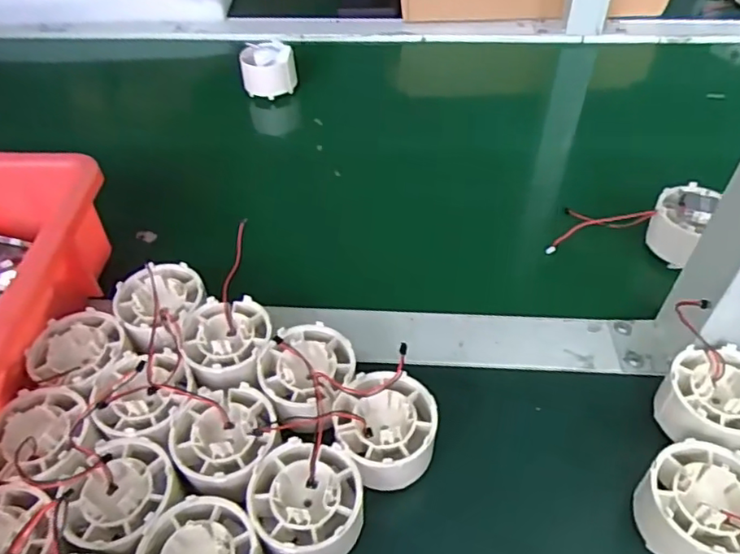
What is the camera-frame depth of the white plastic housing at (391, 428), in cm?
30.0
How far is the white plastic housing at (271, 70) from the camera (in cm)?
57.1
